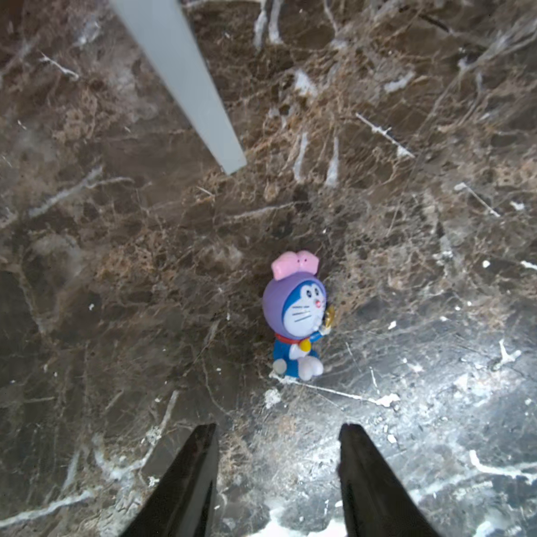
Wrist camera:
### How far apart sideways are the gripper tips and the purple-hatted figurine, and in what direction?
7 millimetres to the right

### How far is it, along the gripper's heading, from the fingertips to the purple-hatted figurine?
approx. 42 millimetres

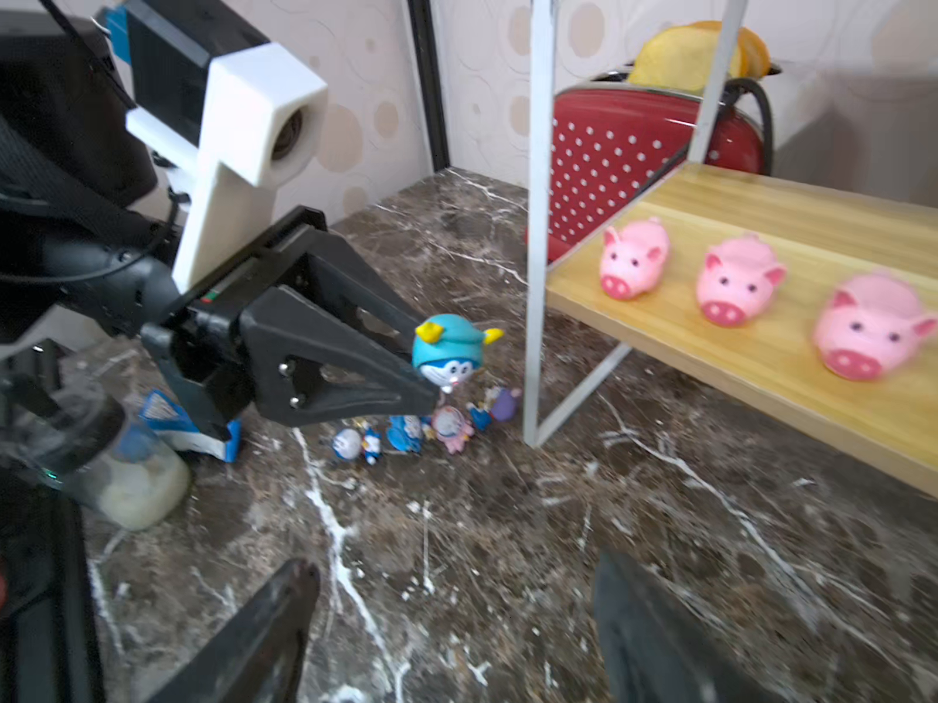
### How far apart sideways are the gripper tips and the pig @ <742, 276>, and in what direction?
129 millimetres to the right

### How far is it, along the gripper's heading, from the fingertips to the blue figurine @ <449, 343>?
approx. 71 millimetres

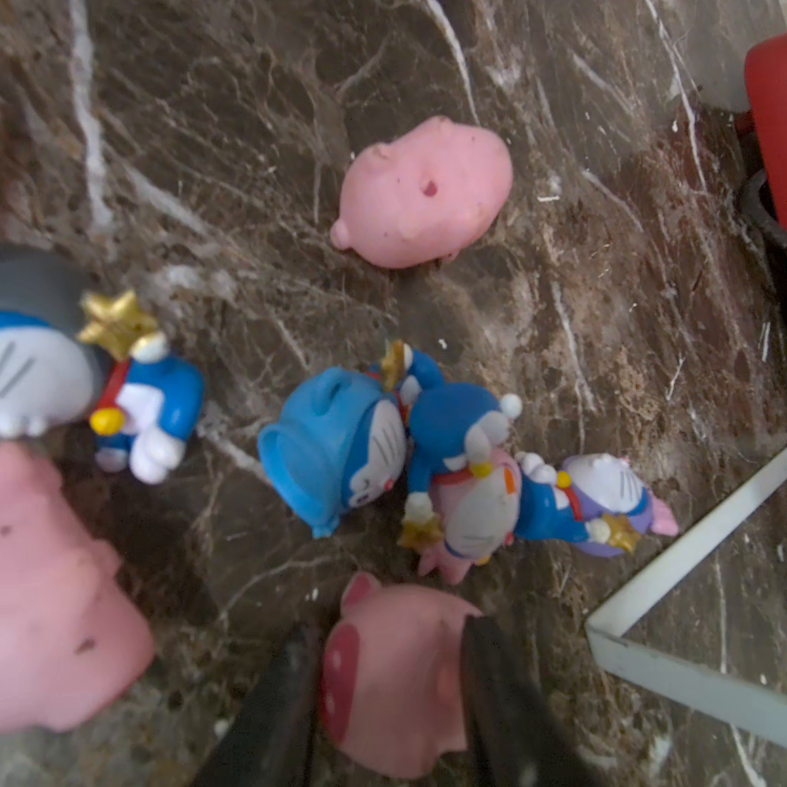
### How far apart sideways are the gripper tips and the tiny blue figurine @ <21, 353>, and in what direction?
55 millimetres to the left

